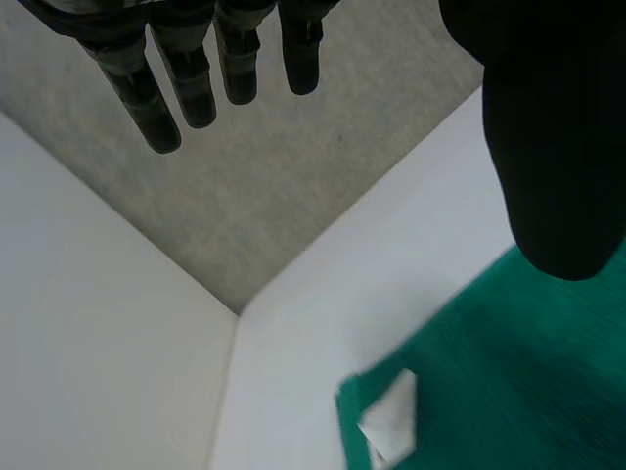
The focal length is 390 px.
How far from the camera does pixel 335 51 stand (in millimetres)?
610

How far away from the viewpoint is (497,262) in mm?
279

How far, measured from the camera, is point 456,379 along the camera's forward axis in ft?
0.613

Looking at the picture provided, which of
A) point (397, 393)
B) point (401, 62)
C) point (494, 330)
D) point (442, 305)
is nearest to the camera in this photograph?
point (494, 330)

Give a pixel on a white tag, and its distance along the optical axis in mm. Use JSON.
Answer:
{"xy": [391, 420], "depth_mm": 236}

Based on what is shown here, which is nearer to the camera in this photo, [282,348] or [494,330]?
[494,330]

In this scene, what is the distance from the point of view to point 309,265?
1.973 ft

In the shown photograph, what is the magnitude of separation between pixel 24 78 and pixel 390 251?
0.608m

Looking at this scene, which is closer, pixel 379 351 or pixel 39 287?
pixel 379 351

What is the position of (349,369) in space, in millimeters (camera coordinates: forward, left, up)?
(319, -30, -109)

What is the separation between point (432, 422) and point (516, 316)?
0.072 meters

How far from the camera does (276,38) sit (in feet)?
1.958

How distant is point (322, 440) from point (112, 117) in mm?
577

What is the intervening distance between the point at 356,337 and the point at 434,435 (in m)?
0.149

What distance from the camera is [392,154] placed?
26.17 inches

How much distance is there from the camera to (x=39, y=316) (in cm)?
36.8

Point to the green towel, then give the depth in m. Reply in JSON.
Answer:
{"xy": [509, 393], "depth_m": 0.161}

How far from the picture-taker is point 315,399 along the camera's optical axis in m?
0.323

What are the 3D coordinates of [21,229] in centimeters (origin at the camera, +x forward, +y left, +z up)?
(43.6, 33.6, 1.0)
